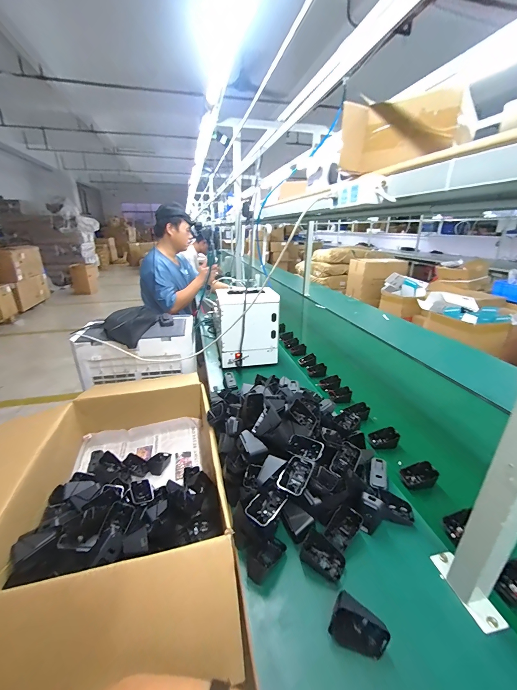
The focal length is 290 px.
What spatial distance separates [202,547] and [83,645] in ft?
0.533

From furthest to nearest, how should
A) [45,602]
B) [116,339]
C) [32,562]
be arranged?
[116,339] > [32,562] > [45,602]

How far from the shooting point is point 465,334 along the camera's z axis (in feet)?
6.875

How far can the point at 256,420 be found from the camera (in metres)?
0.644

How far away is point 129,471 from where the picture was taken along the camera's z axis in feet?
2.476

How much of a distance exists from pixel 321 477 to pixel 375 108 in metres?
0.768

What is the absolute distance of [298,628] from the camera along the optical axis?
39.4cm

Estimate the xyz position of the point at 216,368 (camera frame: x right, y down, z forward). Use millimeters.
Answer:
(-164, 93, 1150)

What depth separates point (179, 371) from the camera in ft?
3.723

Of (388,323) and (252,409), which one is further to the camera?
(388,323)

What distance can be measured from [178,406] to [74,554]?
458 millimetres

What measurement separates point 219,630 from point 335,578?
0.185m

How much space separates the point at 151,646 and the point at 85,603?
0.099 meters

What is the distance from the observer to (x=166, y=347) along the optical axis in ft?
3.544

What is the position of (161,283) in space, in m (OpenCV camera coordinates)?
(-0.541, -0.343, 1.612)

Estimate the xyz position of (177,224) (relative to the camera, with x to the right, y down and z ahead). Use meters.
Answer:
(-0.463, -0.689, 1.662)

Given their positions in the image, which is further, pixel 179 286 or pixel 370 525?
pixel 179 286

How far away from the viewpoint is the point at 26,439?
607 millimetres

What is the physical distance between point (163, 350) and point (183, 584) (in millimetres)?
787

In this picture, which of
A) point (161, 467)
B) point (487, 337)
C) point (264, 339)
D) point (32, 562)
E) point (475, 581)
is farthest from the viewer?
point (487, 337)

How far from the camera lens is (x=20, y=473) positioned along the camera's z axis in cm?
53.5

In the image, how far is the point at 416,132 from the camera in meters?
0.578

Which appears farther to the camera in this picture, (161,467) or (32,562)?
(161,467)
